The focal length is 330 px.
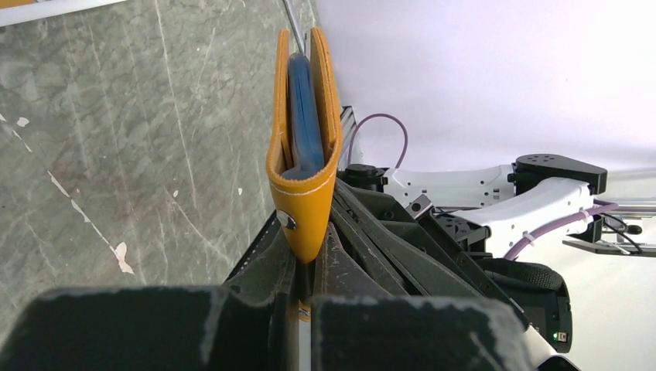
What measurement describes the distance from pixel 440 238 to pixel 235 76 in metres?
0.358

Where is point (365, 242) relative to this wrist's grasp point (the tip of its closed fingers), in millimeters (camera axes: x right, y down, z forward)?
(24, 8, 7)

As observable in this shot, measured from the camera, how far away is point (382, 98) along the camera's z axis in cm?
81.3

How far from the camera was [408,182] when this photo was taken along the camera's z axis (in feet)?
1.421

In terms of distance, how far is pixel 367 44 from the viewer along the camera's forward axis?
29.25 inches

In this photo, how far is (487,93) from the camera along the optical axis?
72.3 centimetres

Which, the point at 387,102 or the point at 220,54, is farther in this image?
the point at 387,102

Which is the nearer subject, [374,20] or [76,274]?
[76,274]

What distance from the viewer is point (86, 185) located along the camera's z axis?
27.5 centimetres

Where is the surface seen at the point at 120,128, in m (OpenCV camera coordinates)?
(-0.189, -0.054, 0.303)

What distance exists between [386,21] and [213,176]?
519mm

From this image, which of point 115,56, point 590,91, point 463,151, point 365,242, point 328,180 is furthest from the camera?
point 463,151

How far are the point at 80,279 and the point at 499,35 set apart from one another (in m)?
0.759

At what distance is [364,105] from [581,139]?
48.4 cm

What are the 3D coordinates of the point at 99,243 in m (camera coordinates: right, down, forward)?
(-0.196, 0.048, 0.284)

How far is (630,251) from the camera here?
637mm

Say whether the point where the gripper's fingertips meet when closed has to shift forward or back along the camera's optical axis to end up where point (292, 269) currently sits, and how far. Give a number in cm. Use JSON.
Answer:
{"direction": "back", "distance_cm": 5.9}

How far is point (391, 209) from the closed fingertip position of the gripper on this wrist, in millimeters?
74

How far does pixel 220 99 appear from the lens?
42.4cm

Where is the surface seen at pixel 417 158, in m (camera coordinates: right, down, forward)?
(0.238, -0.076, 0.880)

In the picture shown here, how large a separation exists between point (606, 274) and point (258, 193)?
4.157ft

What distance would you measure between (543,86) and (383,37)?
34.7 centimetres

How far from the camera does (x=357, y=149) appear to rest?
896 millimetres

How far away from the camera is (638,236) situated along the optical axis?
2.454 feet

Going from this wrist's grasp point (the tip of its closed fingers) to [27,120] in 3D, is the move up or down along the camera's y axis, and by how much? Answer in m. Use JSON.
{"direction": "up", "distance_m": 0.066}

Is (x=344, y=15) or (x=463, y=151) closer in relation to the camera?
(x=344, y=15)

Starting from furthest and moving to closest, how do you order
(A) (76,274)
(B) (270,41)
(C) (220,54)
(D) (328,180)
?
(B) (270,41) → (C) (220,54) → (A) (76,274) → (D) (328,180)
